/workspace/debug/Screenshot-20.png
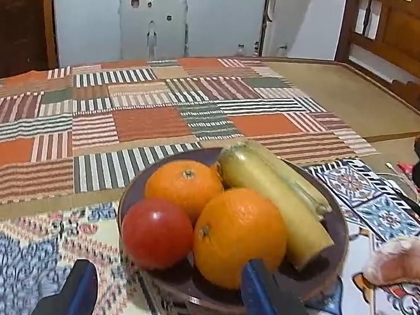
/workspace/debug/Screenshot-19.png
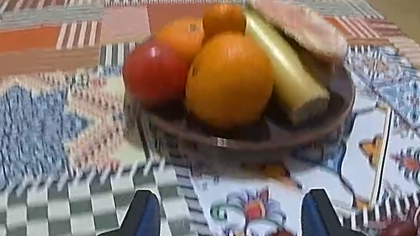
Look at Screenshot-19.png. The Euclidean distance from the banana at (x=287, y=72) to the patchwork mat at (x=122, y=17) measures 68.6 centimetres.
